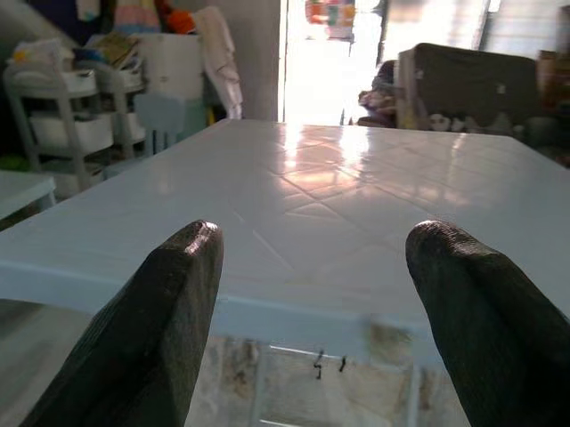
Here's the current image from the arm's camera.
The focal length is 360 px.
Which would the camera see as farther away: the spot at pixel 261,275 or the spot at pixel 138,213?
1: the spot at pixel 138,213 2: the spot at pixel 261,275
1
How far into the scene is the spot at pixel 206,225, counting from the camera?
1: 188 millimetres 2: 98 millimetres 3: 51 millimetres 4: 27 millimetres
2
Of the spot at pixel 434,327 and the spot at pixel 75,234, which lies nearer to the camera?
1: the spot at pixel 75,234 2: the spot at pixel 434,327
2
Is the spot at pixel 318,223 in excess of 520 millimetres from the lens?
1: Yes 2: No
2
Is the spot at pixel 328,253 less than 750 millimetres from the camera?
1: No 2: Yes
2
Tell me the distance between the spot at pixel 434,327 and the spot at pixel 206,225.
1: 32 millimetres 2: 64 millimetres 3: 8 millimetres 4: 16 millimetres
2
